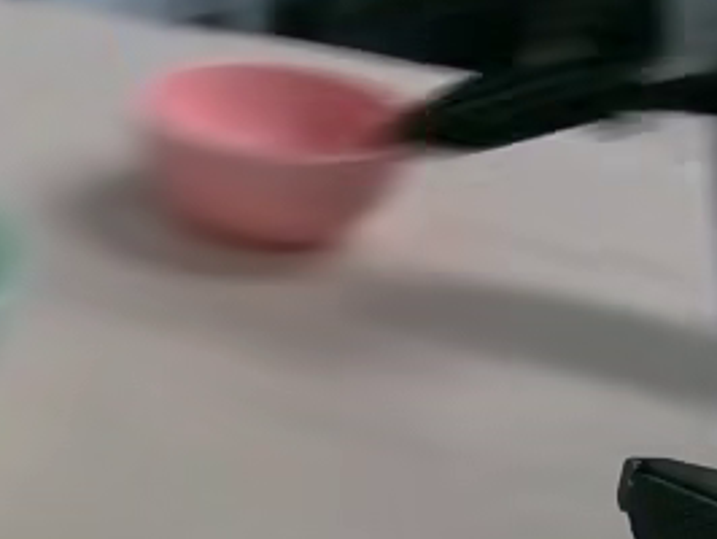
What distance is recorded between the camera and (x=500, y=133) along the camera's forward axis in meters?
0.418

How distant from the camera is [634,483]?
10.8 centimetres

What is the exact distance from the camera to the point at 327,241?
480 mm

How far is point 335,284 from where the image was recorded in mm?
451

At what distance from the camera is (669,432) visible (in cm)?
39.1

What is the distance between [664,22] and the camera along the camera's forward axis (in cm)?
39.1

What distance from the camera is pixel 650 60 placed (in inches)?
15.60
